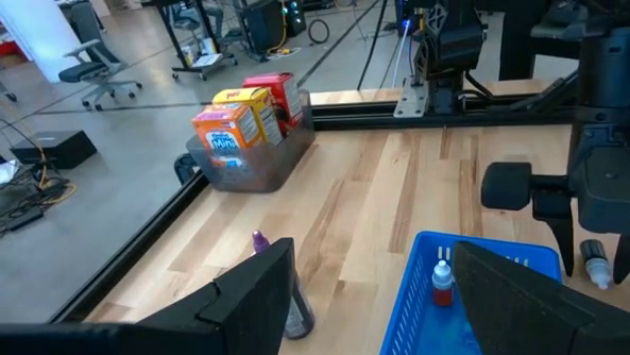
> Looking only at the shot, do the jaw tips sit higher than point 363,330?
yes
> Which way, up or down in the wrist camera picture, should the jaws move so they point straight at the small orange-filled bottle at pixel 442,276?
down
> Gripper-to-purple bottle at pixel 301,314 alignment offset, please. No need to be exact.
2 in left / 6 in down
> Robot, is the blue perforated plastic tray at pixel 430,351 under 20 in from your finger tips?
yes
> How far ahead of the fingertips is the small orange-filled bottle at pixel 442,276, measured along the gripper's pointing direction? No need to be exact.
6 in
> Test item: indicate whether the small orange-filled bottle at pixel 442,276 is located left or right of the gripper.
right
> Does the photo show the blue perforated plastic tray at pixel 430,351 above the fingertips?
no
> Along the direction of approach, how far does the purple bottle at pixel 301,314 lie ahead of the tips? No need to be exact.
6 in
